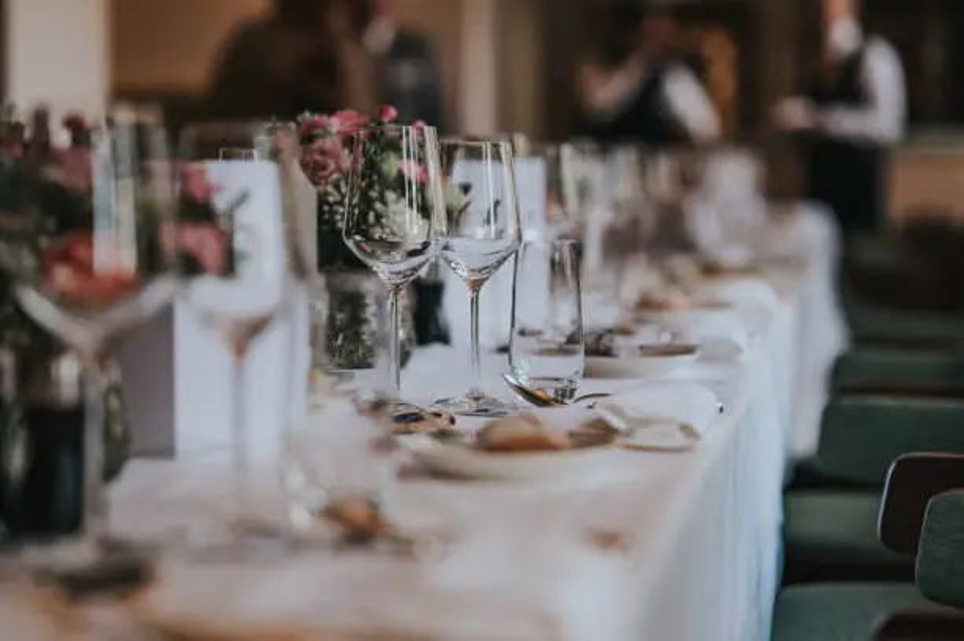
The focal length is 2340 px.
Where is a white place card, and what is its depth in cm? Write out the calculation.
Position in the image: (199, 353)
Opposite edges: (174, 454), (274, 167)
Apparent size = √((274 - 174)² + (454 - 167)²) = 304 px
Real size ≈ 21.1 cm
Distance from the camera = focal length · real size / apparent size = 2340 · 21.1 / 304 = 162.4 cm
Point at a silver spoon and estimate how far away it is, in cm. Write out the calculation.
Position in the image: (544, 396)
Opposite edges: (503, 380), (608, 396)
Apparent size = √((608 - 503)² + (396 - 380)²) = 106 px
Real size ≈ 8.3 cm
Distance from the camera = focal length · real size / apparent size = 2340 · 8.3 / 106 = 183.2 cm
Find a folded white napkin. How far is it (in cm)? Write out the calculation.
Position in the image: (662, 414)
Opposite edges: (596, 411), (719, 413)
Apparent size = √((719 - 596)² + (413 - 411)²) = 123 px
Real size ≈ 9.0 cm
Distance from the camera = focal length · real size / apparent size = 2340 · 9.0 / 123 = 171.2 cm
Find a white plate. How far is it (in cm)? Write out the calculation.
Position in the image: (503, 462)
Opposite edges: (402, 446), (605, 466)
Apparent size = √((605 - 402)² + (466 - 446)²) = 204 px
Real size ≈ 13.1 cm
Distance from the camera = focal length · real size / apparent size = 2340 · 13.1 / 204 = 150.3 cm
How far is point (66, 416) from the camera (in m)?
1.397
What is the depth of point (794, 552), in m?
2.305
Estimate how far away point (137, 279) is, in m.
1.335
